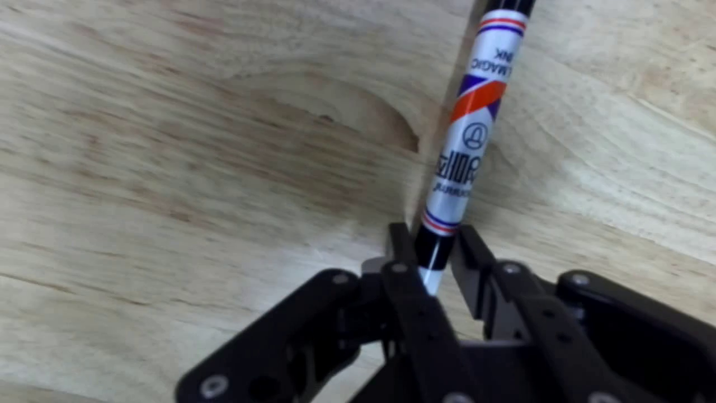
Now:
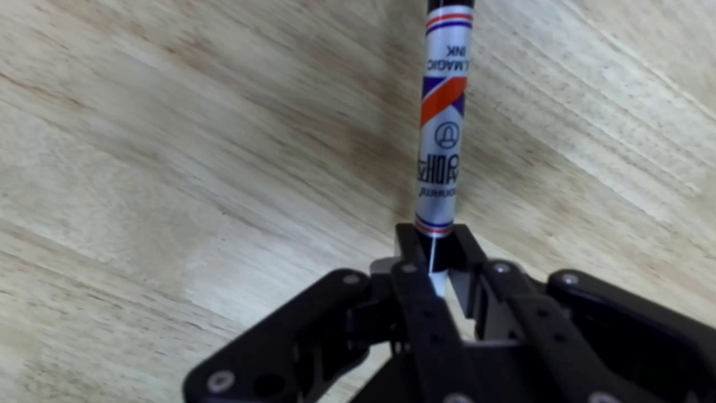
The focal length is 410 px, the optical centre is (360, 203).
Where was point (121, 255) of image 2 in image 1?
out of view
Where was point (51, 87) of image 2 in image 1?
[224, 300]
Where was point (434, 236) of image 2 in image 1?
moved
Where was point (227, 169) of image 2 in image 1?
hidden
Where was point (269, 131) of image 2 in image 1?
hidden
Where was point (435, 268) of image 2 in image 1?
on the gripper
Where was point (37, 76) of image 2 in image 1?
[211, 295]
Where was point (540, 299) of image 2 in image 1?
on the gripper
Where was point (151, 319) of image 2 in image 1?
out of view
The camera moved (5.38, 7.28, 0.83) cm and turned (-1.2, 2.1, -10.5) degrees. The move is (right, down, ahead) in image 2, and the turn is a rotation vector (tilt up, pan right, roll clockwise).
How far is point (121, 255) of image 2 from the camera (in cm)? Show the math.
Match in image 1: out of view, so can't triangulate
Estimated depth ≈ 19.3 cm
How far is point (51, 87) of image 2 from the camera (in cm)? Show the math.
Match in image 1: (224, 300)
Lens distortion: small
Without the rotation = (224, 300) rotated by (1.2, -2.1, 10.5) degrees = (193, 264)
Shift in y = 264 - 87 = 177 px
Pixels from centre = 264 - 203 = 61 px
Depth = (focal length × move down - pixels from centre × move ahead) / shift = (410 × 7.28 - 61 × 0.83) / 177 = (2984.8 - 50.63) / 177 = 2934.17 / 177 = 16.6 cm
